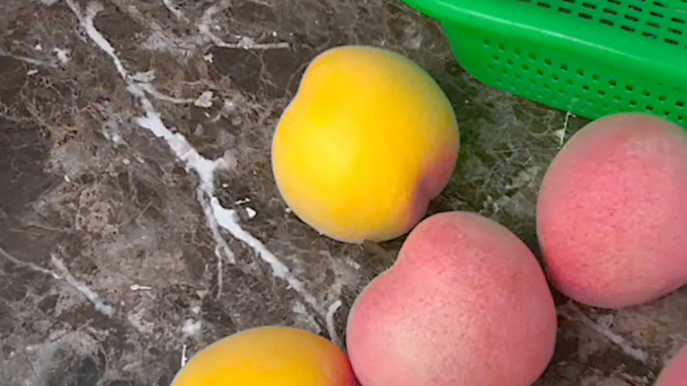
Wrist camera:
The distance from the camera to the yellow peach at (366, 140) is 27 cm.
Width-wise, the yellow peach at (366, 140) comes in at 7 cm.
